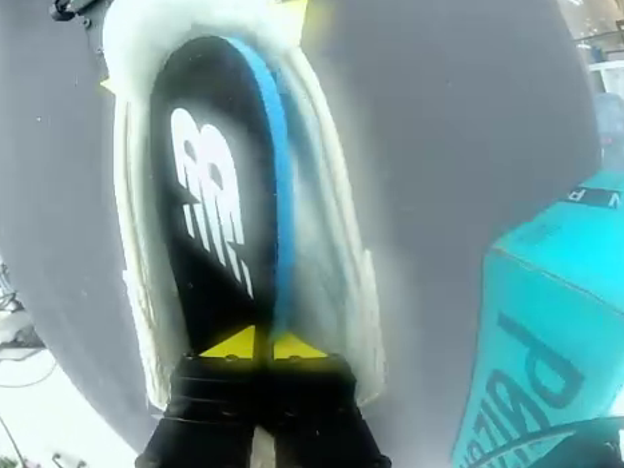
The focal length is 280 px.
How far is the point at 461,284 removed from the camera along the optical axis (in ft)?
0.673

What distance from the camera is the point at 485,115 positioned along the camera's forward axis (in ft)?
0.573

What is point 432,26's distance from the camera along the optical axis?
15.2 cm

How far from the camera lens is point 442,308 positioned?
207 millimetres

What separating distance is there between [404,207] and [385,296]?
6.3 centimetres

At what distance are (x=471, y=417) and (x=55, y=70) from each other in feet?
1.729

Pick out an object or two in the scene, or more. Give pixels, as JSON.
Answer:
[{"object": "dark insole", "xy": [211, 197]}]

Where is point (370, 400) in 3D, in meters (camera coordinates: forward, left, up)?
(0.222, -0.059, -0.150)

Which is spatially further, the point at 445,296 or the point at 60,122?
the point at 445,296

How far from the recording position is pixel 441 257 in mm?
195

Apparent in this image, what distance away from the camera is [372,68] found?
15.4 cm

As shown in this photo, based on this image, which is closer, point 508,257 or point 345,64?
point 345,64

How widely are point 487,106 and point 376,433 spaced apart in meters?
0.319

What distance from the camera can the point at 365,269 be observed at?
188 millimetres

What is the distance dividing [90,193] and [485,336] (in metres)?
0.340

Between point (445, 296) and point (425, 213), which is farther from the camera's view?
point (445, 296)

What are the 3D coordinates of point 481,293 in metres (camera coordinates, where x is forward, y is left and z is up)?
(0.212, -0.151, -0.052)

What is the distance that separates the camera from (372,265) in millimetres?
186
